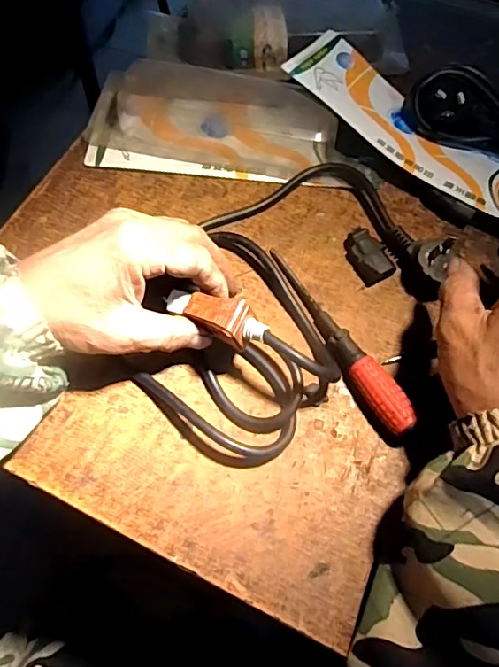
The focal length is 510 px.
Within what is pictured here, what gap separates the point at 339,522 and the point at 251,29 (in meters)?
0.427

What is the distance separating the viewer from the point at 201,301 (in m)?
0.329

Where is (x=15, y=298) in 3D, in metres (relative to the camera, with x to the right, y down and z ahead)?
(-0.132, -0.019, 0.286)

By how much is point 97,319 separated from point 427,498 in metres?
0.208

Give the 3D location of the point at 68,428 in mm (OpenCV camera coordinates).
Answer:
(-121, 63, 339)

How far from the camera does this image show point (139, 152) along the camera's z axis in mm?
438

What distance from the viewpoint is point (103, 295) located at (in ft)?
0.959

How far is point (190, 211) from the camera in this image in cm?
41.7

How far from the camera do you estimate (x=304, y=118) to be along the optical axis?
1.391 feet

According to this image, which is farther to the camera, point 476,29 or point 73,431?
point 476,29

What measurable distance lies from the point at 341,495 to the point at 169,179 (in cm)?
28.6

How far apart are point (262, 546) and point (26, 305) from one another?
0.656 feet

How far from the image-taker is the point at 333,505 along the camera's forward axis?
324 mm

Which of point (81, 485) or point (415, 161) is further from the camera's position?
point (415, 161)

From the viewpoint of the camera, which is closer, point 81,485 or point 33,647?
point 81,485

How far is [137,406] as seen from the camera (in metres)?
0.347

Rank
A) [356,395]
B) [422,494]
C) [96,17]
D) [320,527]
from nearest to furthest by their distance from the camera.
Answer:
[422,494]
[320,527]
[356,395]
[96,17]

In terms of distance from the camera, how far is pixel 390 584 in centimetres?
28.9

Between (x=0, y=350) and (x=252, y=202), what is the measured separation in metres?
0.233

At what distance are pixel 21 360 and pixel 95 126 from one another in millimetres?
256

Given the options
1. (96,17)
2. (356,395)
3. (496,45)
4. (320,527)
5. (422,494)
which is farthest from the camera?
(96,17)

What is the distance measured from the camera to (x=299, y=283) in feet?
1.265

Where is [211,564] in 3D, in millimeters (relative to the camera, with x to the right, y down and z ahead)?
(-23, 139, 307)
